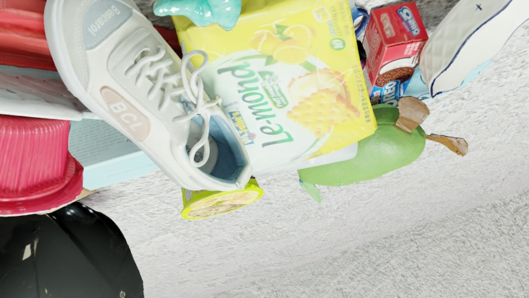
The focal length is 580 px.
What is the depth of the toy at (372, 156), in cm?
80.2
